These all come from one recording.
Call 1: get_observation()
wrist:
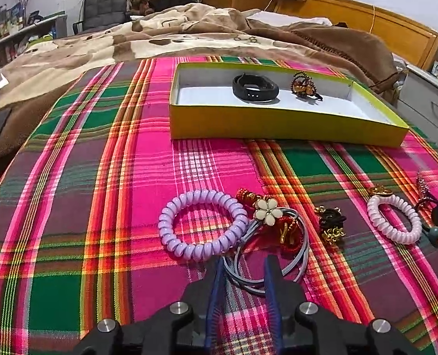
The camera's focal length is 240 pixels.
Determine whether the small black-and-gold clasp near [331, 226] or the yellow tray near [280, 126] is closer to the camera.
small black-and-gold clasp
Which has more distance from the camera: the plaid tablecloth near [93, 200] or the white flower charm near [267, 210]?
plaid tablecloth
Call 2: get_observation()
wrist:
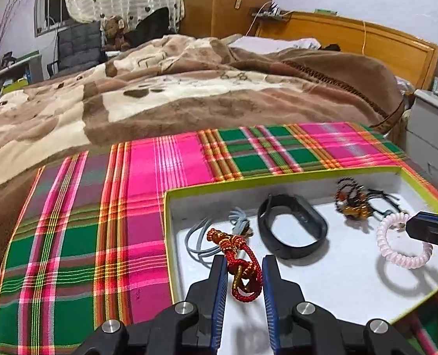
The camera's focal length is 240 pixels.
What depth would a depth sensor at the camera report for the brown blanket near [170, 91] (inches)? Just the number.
26.6
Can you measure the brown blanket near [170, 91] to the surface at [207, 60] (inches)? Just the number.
20.6
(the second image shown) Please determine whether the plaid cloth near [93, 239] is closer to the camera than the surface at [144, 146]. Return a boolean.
True
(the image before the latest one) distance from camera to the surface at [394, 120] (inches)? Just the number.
10.0
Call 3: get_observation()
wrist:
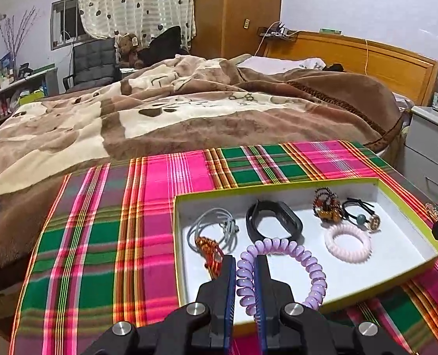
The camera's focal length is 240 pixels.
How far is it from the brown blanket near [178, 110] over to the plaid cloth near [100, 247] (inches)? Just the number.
24.0
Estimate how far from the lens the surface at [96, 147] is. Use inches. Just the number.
22.6
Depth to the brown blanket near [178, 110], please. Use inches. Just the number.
30.2
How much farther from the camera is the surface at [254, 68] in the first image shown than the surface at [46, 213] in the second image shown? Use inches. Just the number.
4.1
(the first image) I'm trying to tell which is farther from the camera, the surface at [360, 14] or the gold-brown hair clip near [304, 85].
surface at [360, 14]
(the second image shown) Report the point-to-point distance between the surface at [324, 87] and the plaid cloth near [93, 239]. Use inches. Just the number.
33.3
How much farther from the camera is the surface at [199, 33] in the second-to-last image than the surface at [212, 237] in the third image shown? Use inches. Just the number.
64.2
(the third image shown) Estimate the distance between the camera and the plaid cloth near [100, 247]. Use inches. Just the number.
9.2
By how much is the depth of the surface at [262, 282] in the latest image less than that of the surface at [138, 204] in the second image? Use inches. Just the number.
5.6
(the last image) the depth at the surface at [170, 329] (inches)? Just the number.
2.4
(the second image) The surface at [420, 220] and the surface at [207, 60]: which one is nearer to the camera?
surface at [420, 220]
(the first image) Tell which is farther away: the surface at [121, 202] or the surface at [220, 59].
surface at [220, 59]
